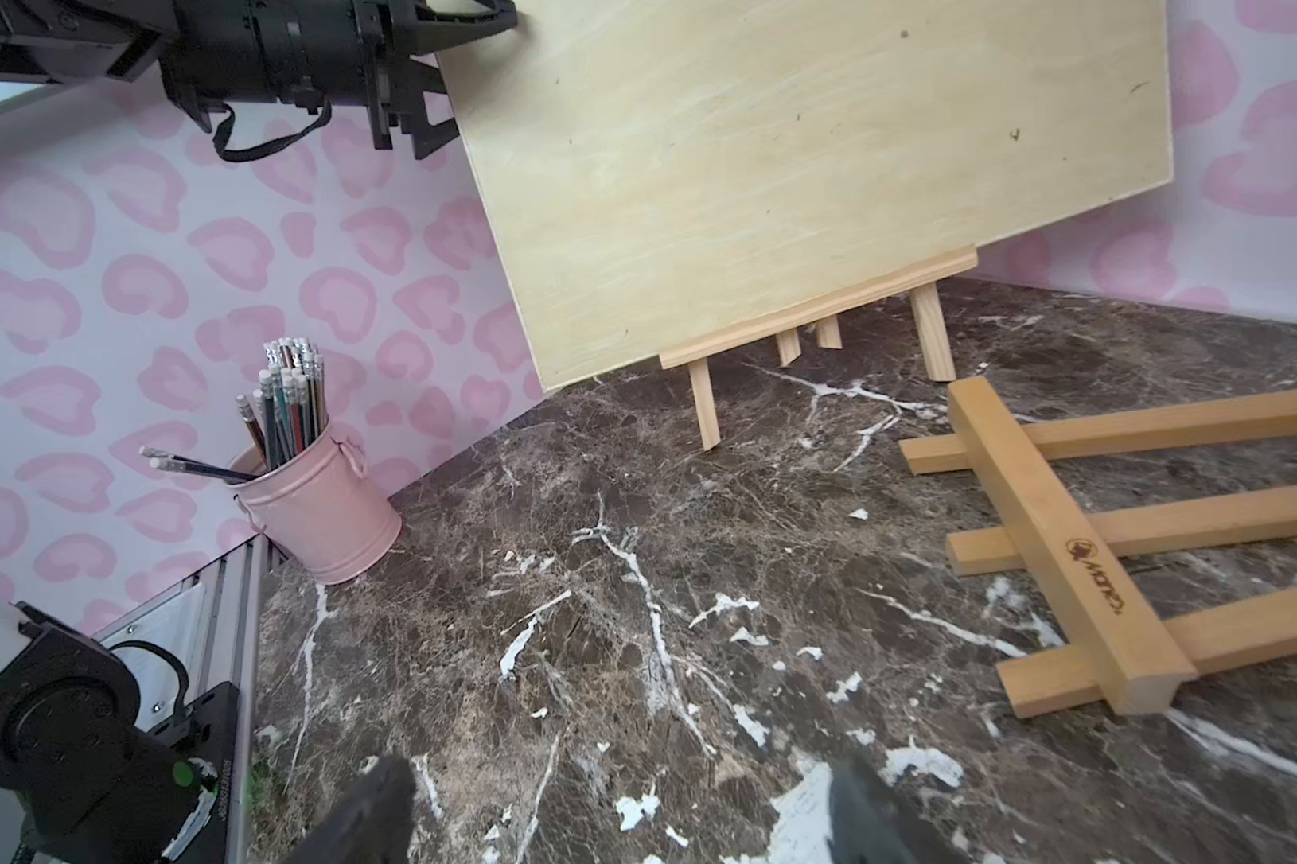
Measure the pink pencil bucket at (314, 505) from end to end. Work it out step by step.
Actual size ≈ 11.1 cm
Endpoints: (288, 461), (362, 571)
Apparent size = sqrt((362 - 288)^2 + (571 - 461)^2) = 133 px
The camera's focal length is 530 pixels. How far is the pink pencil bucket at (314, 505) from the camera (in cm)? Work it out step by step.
Depth = focal length * actual size / apparent size = 530 * 11.1 / 133 = 44.2 cm
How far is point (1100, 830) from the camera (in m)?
0.200
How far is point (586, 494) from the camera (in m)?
0.455
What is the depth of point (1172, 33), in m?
0.355
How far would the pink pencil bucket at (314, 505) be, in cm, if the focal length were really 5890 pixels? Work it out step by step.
Depth = focal length * actual size / apparent size = 5890 * 11.1 / 133 = 491.6 cm
